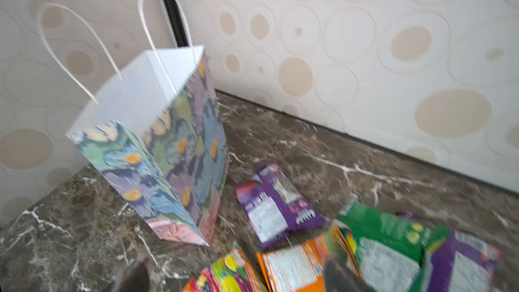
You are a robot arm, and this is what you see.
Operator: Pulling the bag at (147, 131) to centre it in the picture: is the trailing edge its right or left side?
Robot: left
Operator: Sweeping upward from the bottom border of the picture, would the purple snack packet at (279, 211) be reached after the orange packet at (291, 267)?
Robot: yes
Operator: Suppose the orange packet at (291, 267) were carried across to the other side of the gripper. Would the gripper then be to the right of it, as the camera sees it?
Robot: yes
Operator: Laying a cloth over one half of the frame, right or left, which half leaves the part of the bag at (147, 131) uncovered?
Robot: right
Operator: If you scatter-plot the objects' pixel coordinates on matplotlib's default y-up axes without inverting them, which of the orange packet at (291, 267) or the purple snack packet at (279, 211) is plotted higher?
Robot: the orange packet
